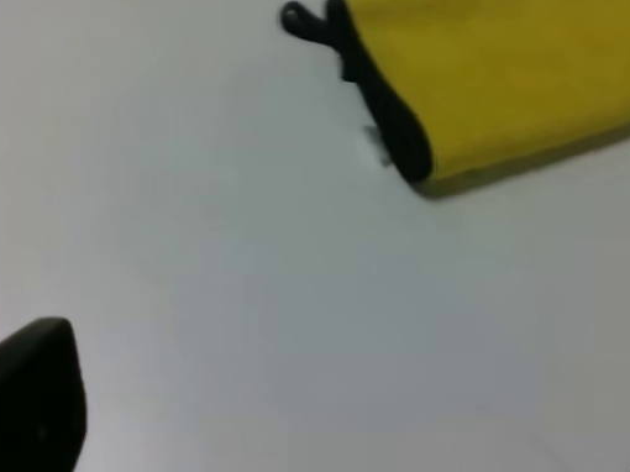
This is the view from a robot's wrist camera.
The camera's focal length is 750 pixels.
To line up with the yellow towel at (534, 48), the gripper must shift right.
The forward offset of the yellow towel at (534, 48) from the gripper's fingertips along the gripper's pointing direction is 27.8 centimeters.
